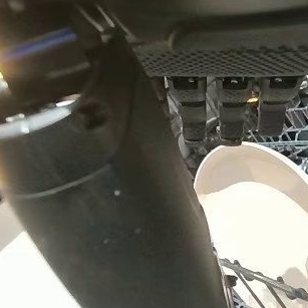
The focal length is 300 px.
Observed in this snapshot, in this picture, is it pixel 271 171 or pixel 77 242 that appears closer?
pixel 77 242

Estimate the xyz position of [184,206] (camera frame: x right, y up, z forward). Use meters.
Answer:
(0.007, -0.012, 0.071)

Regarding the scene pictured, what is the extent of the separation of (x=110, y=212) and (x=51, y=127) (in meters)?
0.019

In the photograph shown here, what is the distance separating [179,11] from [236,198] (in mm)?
304

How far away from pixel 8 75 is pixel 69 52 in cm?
1.1

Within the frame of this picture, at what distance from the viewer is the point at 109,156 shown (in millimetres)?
58

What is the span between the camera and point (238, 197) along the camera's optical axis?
1.092ft

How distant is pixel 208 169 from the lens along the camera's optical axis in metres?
0.328

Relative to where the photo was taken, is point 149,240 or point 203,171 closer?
point 149,240

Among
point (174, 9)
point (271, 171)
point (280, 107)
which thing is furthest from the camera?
point (271, 171)

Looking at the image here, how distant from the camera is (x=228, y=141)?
0.186 meters

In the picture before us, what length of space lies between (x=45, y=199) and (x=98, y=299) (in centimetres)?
3.1

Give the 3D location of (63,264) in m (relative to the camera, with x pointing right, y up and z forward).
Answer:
(-0.021, -0.025, 0.071)

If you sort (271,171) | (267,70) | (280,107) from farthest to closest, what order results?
(271,171), (280,107), (267,70)

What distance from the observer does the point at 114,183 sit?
0.060 meters

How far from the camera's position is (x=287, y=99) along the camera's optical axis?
0.133 meters

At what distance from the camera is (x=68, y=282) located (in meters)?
0.075

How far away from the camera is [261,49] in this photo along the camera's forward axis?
0.064m

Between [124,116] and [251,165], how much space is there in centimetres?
26.6

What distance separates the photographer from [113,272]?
6.9 cm

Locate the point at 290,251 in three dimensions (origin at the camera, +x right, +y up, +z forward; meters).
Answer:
(0.140, -0.100, 0.288)

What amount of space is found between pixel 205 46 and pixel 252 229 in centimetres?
30.3

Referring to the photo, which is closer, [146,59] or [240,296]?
[146,59]
